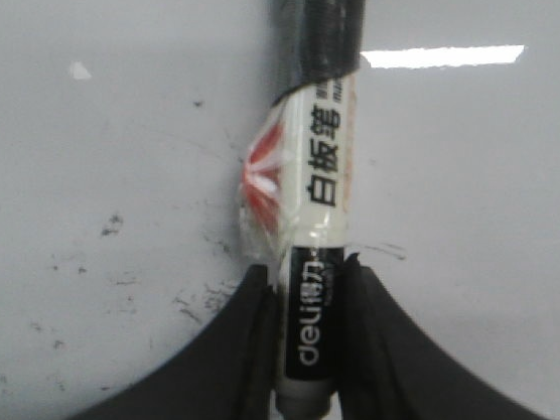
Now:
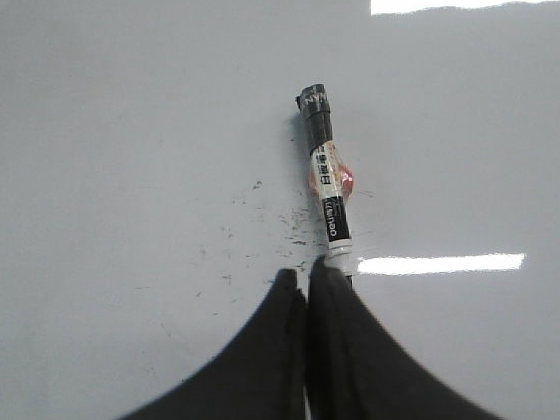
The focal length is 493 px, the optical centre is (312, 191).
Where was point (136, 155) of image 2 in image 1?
out of view
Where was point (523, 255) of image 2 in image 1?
out of view
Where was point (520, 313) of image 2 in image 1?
out of view
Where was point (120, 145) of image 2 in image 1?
out of view
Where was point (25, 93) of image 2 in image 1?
out of view
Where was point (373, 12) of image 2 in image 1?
out of view
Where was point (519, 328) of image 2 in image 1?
out of view
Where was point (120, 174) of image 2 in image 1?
out of view
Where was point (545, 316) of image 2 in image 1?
out of view
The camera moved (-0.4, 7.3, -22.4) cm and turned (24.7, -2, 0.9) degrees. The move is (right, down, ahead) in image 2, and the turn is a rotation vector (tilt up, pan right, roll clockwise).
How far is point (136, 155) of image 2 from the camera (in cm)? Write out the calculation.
Same point in image 1: out of view, so can't triangulate
Depth by eye ≈ 35.8 cm
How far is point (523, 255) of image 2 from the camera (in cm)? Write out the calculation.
Same point in image 1: out of view, so can't triangulate
Depth by eye ≈ 33.2 cm
